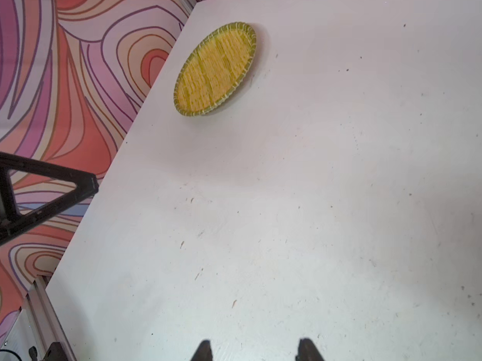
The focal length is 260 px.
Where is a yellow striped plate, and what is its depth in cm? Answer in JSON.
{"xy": [217, 67], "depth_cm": 46.4}
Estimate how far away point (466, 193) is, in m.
0.216
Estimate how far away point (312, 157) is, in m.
0.307
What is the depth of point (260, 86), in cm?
40.0
